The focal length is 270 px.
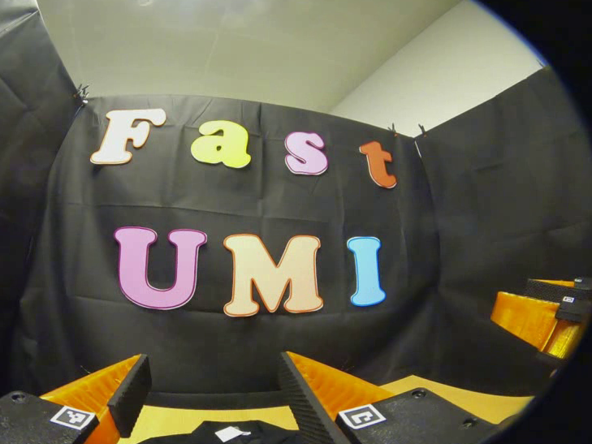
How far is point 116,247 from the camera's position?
2.162ft

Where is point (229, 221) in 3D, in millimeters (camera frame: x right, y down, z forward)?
(-211, -3, 800)

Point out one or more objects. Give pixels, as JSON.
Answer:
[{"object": "small white tag", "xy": [231, 433]}]

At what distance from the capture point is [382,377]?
0.788 metres

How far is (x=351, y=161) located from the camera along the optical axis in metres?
1.032

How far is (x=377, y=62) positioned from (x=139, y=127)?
1990 millimetres

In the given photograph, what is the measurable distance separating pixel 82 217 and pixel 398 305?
1.211m

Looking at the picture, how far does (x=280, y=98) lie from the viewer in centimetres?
216.8

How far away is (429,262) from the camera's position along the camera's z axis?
101.2 centimetres

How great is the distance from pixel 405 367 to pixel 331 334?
433mm

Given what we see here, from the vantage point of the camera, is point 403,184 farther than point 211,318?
Yes

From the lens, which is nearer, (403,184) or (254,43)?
(403,184)

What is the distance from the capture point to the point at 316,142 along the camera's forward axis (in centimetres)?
100.8

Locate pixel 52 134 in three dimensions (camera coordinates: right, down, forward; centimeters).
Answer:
(-84.7, -39.9, 57.0)

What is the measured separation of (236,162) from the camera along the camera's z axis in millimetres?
883

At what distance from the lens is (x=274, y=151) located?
942 mm

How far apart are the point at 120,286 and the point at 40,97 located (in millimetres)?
797

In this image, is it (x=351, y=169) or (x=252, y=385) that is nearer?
(x=252, y=385)
